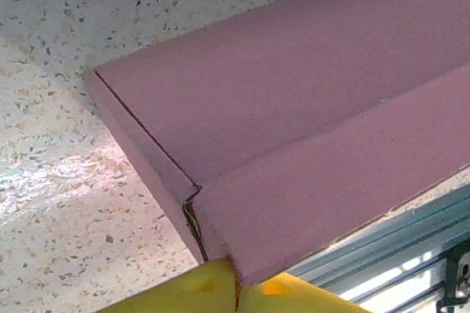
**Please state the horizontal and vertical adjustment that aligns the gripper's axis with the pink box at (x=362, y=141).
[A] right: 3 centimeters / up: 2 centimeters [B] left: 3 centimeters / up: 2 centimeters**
[A]

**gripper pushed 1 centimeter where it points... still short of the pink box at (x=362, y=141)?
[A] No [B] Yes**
[B]

